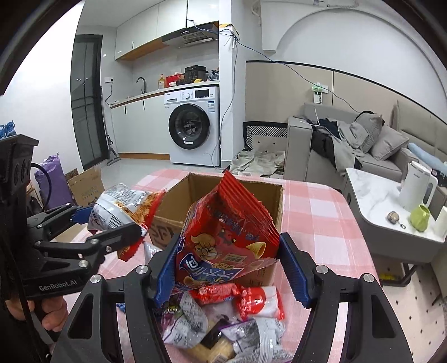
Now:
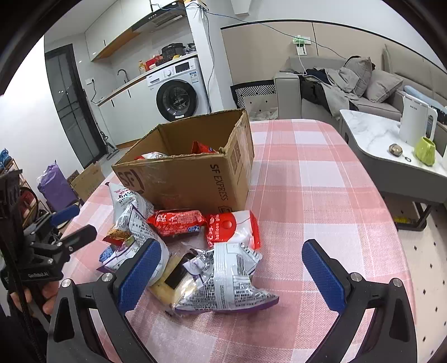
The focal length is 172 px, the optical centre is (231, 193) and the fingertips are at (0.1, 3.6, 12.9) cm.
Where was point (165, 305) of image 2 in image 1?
[201, 361]
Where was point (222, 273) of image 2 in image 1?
[266, 344]
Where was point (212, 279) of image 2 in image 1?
[259, 348]
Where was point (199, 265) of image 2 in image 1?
[240, 335]
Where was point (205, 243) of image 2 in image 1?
[233, 309]
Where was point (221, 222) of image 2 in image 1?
[253, 296]
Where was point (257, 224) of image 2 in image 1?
[280, 297]
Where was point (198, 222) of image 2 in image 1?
[233, 294]
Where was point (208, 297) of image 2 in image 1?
[253, 360]
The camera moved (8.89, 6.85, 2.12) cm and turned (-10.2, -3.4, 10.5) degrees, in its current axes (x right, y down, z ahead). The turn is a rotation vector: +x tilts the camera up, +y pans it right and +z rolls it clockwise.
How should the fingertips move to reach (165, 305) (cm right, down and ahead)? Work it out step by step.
In image 1: (201, 361)
Lens distortion: too large to triangulate
Depth by eye ~ 16.9 cm
Right of the camera ~ -8.2 cm
Down from the camera ~ 14.0 cm
From the fingertips = (right, down, depth) - fingertips = (-8.2, 14.0, 16.9) - (0.1, 3.6, 12.9) = (-8.3, 10.4, 4.0) cm
Would the fingertips close on that exact spot? no
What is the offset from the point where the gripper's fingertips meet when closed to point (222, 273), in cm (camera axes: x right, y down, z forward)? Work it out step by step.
In image 1: (266, 344)
Lens distortion: too large to triangulate
Depth by eye ~ 14.5 cm
Right of the camera ~ -0.8 cm
Down from the camera ~ 7.3 cm
From the fingertips = (right, down, depth) - fingertips = (-0.8, 7.3, 14.5) - (0.1, 3.6, 12.9) = (-0.9, 3.7, 1.6) cm
Would the fingertips close on that exact spot? no
